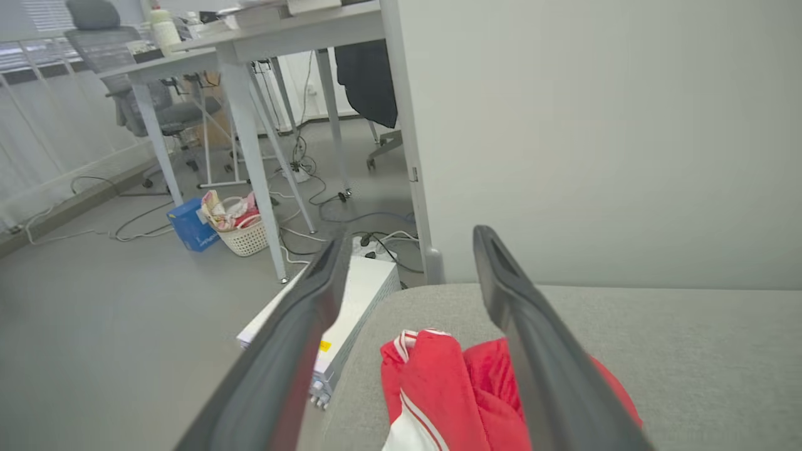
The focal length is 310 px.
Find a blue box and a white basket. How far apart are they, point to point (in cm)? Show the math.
Blue box: pixel (196, 232), depth ≈ 134.0 cm
White basket: pixel (246, 238), depth ≈ 125.7 cm
Difference across the image ≈ 27.1 cm
Depth difference = 134.0 − 125.7 = 8.3 cm
Total distance = √(difference across the image² + depth difference²) = √(27.1² + 8.3²) = 28.3 cm
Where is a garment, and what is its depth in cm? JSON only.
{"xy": [455, 409], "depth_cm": 24.5}
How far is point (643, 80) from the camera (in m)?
0.43
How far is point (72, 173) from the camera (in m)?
2.07
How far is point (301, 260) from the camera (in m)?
1.19
